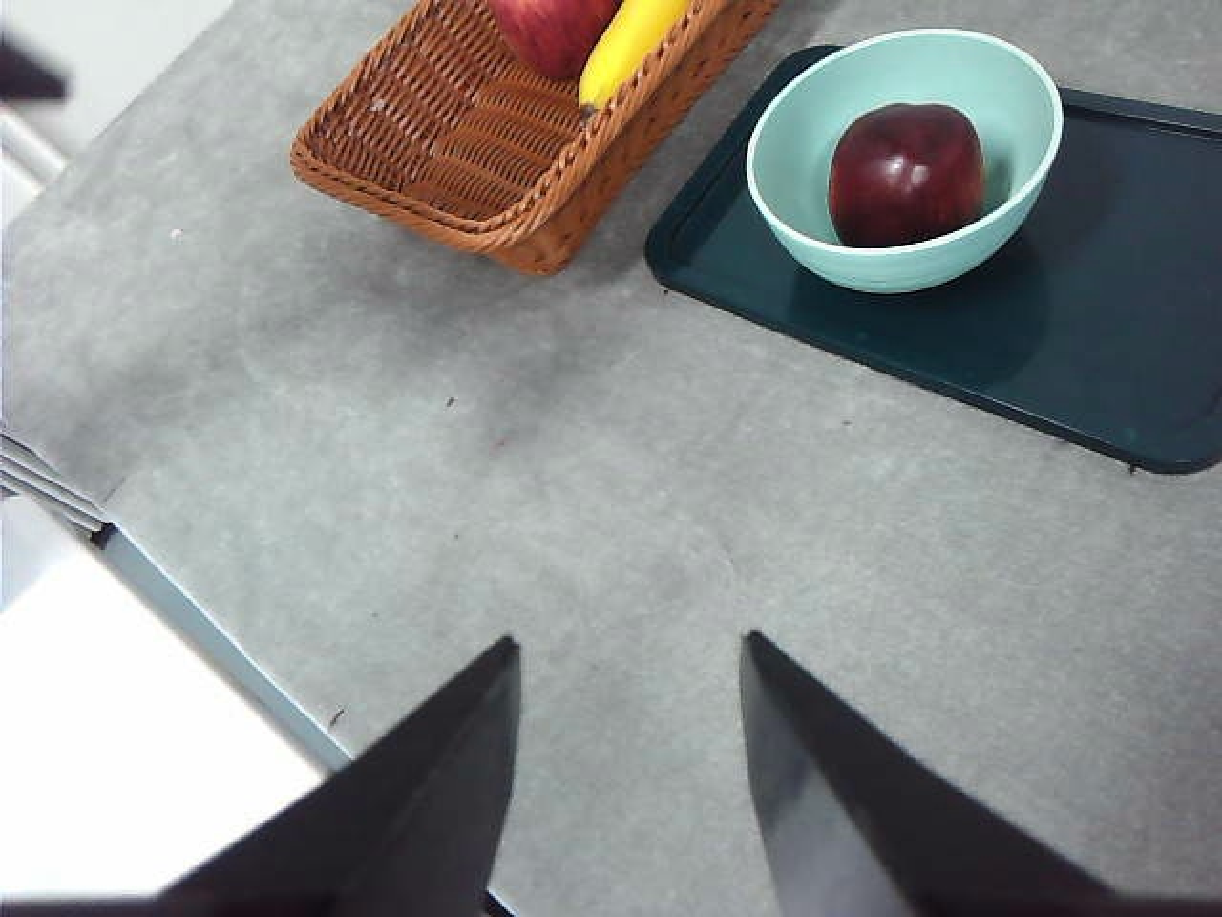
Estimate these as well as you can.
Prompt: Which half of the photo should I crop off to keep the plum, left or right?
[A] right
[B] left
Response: B

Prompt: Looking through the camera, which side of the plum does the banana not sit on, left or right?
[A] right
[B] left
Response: A

